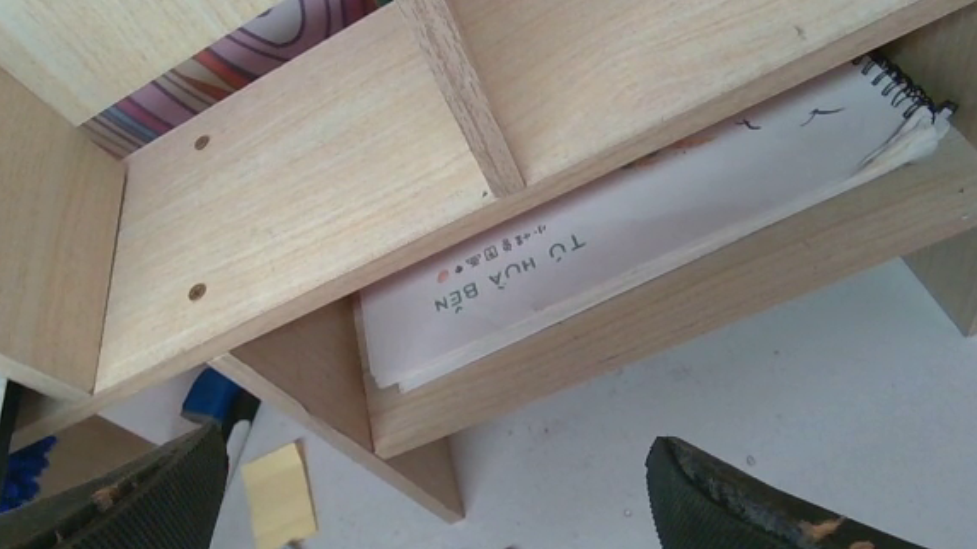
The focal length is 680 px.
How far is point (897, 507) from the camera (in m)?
0.353
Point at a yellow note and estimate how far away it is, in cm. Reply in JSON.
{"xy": [277, 481], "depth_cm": 52.4}
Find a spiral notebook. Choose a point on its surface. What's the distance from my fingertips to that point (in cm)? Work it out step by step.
Where the fingertips would meet: pixel (436, 447), depth: about 14.9 cm
Spiral notebook: pixel (860, 121), depth: about 30.1 cm
Ahead = object depth - fingertip depth = 30.1 - 14.9 = 15.2 cm
Right of the fingertips: about 18.9 cm
Down from the fingertips: about -12.8 cm
Straight-line distance = sqrt(ahead^2 + right^2 + down^2) = sqrt(15.2^2 + 18.9^2 + (-12.8)^2) = 27.4 cm
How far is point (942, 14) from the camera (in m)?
0.199
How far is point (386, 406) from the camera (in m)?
0.360
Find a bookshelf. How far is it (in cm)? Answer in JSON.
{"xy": [515, 75], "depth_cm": 24.9}
